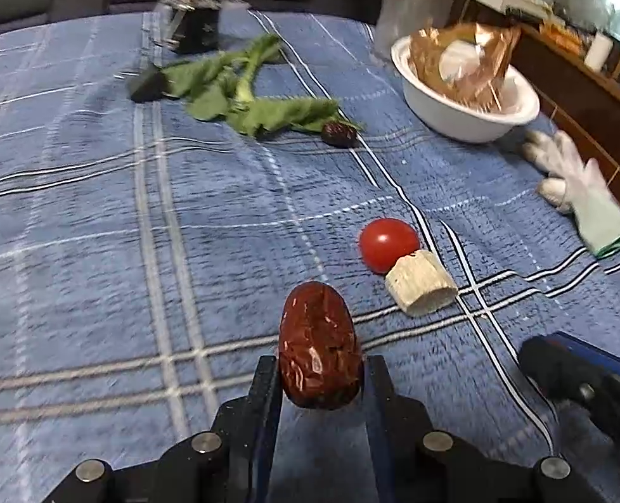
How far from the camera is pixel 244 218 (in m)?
0.21

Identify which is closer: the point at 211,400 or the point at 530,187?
the point at 211,400

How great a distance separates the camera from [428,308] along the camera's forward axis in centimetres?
19.0

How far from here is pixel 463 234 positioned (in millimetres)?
248

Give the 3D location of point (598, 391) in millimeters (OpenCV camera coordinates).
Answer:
(103, 49, 105)

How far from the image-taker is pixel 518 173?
1.037ft

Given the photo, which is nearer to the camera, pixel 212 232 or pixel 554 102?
pixel 212 232

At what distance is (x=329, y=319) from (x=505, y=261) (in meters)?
0.17

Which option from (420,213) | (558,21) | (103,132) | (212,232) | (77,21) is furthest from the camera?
(558,21)

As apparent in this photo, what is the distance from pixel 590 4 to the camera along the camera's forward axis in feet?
2.27

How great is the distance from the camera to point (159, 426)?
13.5cm

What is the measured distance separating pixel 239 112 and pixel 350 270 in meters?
0.15

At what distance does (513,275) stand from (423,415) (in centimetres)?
16.7

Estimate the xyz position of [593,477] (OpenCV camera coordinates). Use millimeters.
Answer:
(150, 119, 139)

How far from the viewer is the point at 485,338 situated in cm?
19.2

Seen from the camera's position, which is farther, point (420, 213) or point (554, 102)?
point (554, 102)

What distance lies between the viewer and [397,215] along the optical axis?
23.0cm

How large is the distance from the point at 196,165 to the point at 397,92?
8.98 inches

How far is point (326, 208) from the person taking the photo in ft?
0.76

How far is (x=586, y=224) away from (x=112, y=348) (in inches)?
13.81

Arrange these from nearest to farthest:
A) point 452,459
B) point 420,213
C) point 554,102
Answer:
1. point 452,459
2. point 420,213
3. point 554,102

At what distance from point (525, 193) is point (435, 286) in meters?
0.17

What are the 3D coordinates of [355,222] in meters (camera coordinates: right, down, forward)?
(0.027, -0.017, 0.230)
